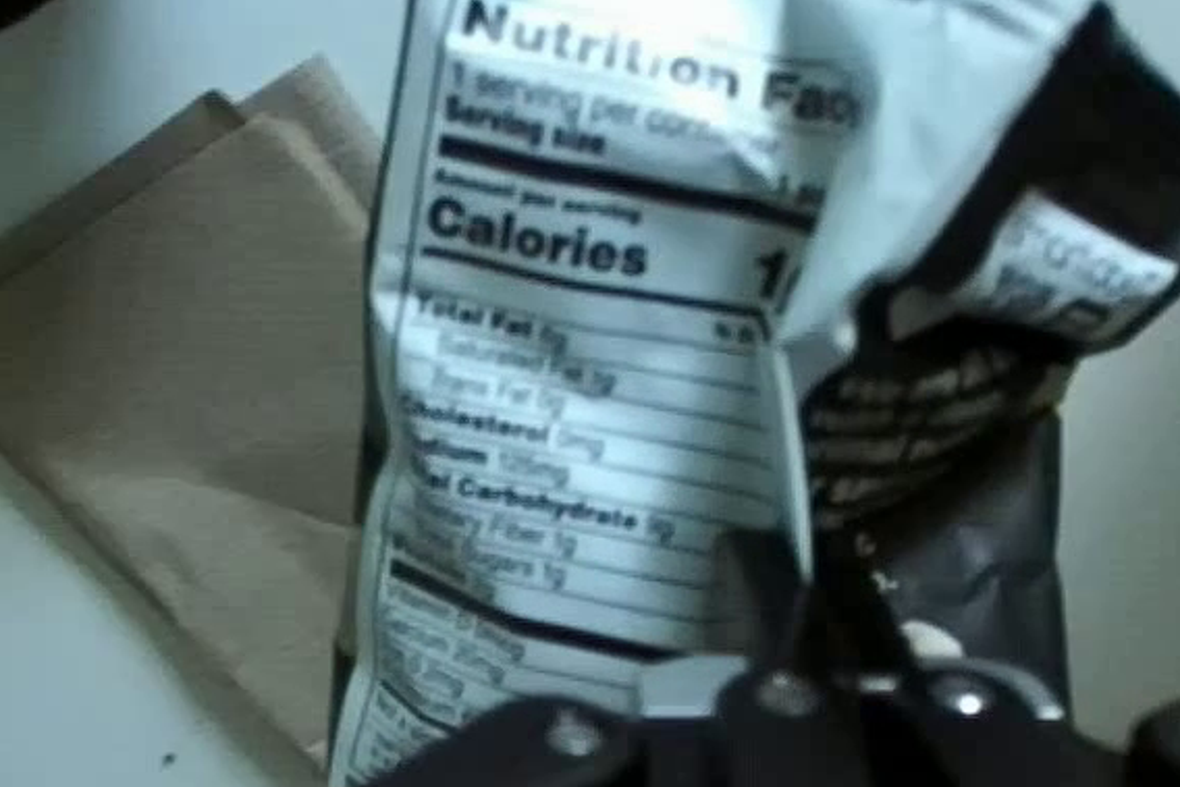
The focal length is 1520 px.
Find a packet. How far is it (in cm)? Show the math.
Location: (802, 169)
Opposite edges: (367, 295), (1056, 397)
Size in pixels = √((1056 − 367)² + (397 − 295)²) = 697 px
True size ≈ 7.2 cm
Depth = focal length × true size / size in pixels = 1520 × 7.2 / 697 = 15.7 cm
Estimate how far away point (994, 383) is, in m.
0.153
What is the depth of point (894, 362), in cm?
14.7
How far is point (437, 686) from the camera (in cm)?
17.4
